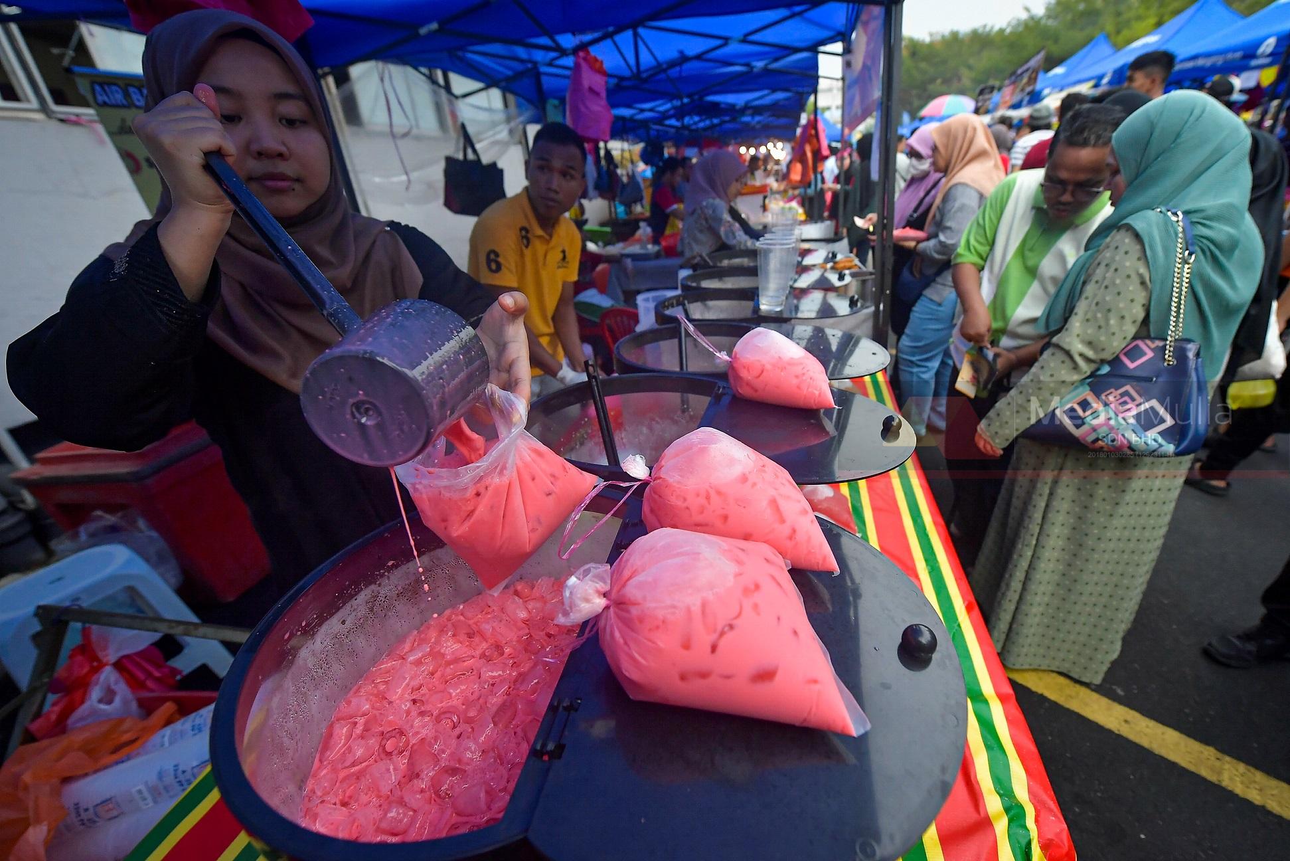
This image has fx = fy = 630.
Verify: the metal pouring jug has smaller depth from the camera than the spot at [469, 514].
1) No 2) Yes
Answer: 2)
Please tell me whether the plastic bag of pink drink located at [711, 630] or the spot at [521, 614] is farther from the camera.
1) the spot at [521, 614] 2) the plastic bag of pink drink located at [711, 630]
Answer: 1)
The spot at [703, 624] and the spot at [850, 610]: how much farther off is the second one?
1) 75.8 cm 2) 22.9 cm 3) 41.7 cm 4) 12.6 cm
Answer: 4)
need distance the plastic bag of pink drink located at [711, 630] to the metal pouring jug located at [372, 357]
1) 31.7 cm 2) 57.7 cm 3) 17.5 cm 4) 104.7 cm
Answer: 1)
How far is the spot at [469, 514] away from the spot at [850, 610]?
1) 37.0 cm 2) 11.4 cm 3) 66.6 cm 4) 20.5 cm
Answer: 1)
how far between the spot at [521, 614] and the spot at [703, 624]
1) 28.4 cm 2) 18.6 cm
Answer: 1)
